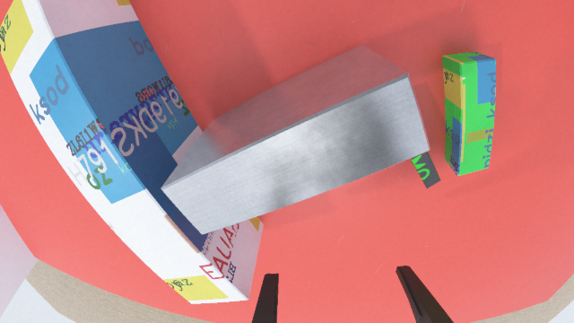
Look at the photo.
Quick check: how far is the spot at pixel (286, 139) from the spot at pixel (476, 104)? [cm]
10.9cm

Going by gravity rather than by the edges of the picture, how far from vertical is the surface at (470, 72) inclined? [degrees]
90°

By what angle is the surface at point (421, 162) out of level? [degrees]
0°

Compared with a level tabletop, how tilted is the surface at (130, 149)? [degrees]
90°

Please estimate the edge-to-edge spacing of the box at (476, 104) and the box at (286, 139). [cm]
3.9cm

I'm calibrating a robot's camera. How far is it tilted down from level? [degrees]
58°

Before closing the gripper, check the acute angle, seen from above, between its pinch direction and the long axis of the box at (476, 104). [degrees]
75°

